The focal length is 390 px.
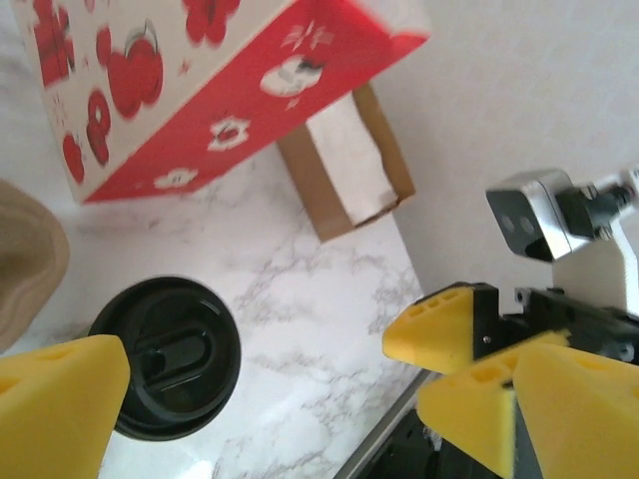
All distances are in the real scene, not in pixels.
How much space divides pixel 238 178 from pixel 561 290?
332 mm

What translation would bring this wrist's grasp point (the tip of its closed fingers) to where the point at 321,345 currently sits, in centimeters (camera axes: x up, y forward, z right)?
(-9.7, 36.4, 0.3)

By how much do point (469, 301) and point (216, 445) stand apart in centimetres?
24.8

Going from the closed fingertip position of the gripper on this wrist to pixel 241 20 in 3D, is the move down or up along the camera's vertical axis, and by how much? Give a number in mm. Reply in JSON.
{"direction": "up", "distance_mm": 127}

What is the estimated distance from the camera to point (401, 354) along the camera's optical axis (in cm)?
23.3

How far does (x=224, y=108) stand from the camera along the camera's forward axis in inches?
9.17

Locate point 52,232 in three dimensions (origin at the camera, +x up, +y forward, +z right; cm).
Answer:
(0.4, 23.4, -16.0)

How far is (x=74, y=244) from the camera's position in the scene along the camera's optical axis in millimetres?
298

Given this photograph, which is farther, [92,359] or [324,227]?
[324,227]

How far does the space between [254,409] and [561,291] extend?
28.3 cm

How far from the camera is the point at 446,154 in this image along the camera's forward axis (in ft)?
2.182

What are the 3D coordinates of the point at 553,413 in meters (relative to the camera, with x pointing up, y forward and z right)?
(-0.036, 0.080, 0.049)

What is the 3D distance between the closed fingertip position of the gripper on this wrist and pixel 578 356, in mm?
56

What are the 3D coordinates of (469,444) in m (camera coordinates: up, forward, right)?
(-0.078, 0.147, 0.057)

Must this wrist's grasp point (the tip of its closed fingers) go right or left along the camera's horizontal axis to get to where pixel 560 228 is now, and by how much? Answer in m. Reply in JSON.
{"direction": "right", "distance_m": 0.113}

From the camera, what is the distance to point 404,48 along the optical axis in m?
0.222

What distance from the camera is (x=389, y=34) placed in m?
0.198

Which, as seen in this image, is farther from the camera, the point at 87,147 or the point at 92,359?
the point at 87,147

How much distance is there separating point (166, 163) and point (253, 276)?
0.170m

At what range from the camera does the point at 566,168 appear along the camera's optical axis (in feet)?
1.858

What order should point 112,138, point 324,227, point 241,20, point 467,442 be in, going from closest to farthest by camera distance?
point 467,442
point 241,20
point 112,138
point 324,227

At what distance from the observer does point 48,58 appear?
0.294 m

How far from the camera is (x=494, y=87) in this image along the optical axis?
1.967 ft

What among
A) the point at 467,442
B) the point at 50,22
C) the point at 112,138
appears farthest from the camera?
the point at 50,22

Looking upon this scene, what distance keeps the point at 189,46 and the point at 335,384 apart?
0.385 metres

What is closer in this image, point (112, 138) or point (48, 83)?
point (112, 138)

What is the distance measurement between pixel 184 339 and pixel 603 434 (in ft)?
0.623
